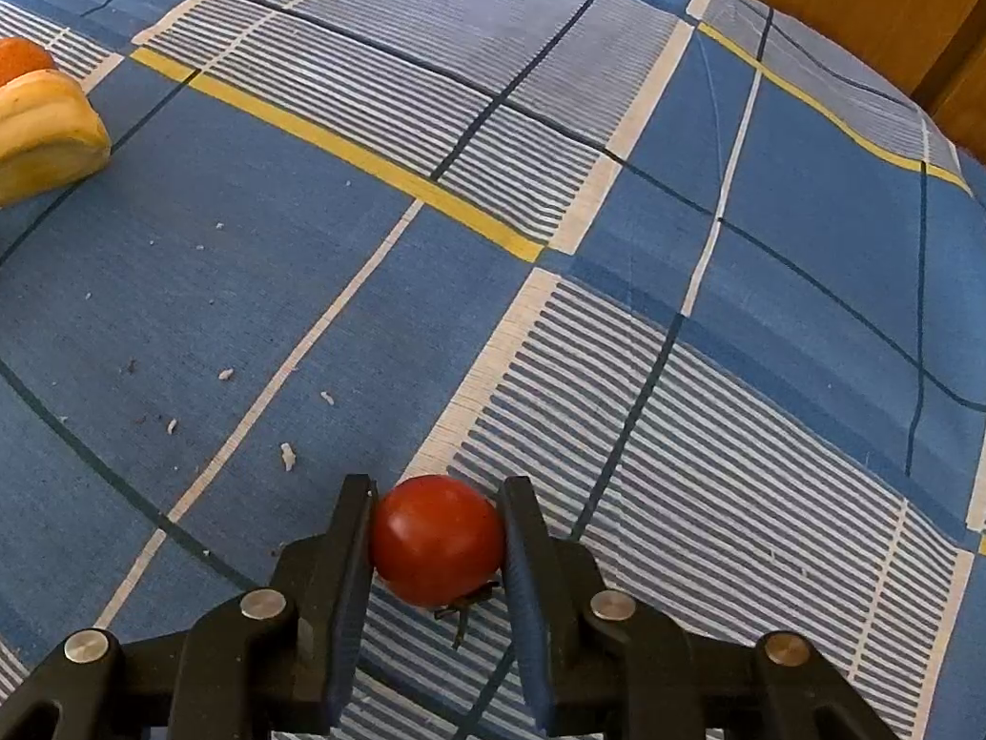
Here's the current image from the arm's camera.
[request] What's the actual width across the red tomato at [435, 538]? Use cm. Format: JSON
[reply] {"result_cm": 2.5}
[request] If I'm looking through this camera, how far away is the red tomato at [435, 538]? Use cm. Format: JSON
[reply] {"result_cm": 10.3}
